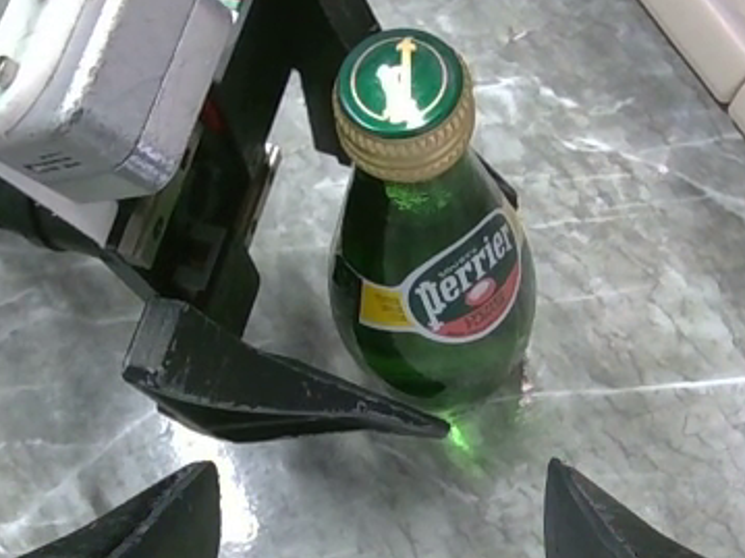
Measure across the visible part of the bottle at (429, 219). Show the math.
Physical span ≈ 4.6 cm
Opposite edges: (341, 219), (517, 219)
Span in the image = 517 - 341 = 176 px
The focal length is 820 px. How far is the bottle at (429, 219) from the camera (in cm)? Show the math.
Distance from the camera = focal length · physical span / span in the image = 820 · 4.6 / 176 = 21.4 cm
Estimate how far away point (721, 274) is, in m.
0.34
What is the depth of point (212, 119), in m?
0.22
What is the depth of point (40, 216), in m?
0.23
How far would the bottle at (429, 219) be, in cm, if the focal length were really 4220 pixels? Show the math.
Distance from the camera = focal length · physical span / span in the image = 4220 · 4.6 / 176 = 110.3 cm
